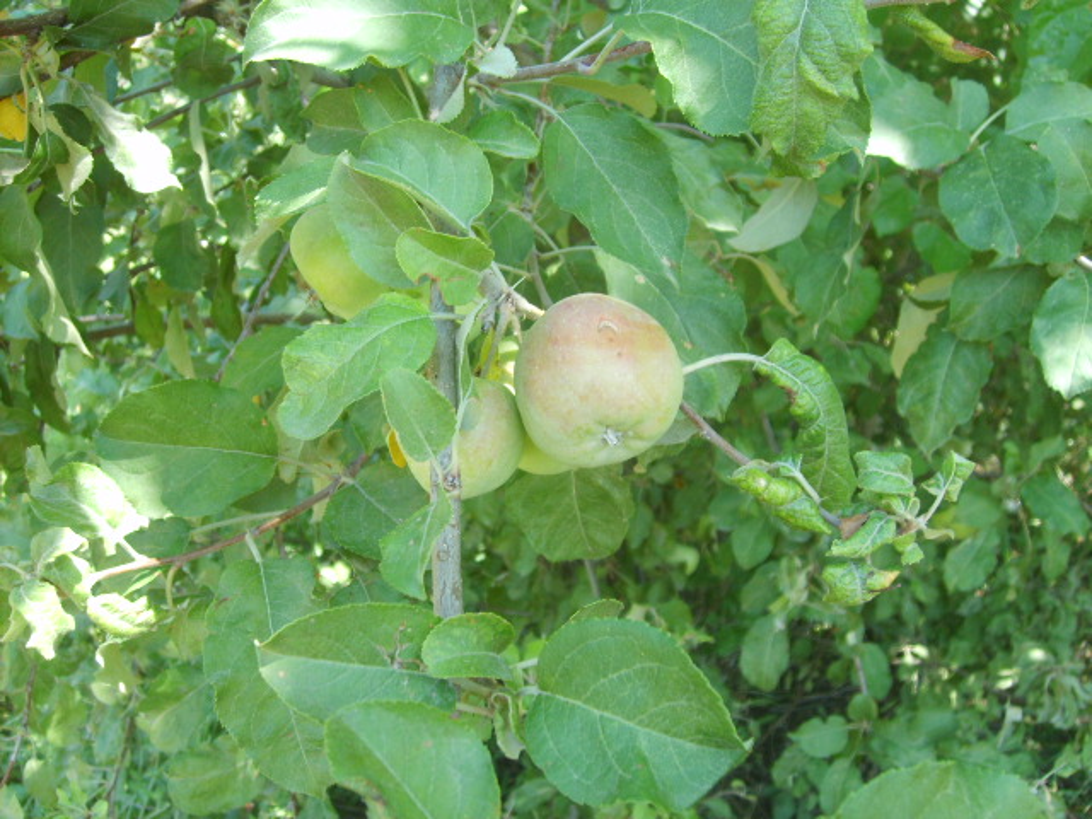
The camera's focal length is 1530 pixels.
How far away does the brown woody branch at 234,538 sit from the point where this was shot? Approximately 0.644 metres.
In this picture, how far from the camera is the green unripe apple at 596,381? Approximately 0.534 metres.
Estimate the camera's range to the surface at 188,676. Approximately 0.734 metres.
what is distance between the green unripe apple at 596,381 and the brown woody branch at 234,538 Approximately 0.196 metres.
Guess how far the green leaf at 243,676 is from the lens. Approximately 0.588 metres.
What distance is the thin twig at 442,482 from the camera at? Approximately 0.511 metres.
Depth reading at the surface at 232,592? Approximately 0.607 metres.
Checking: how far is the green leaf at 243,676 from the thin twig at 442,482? Approximately 0.137 metres.
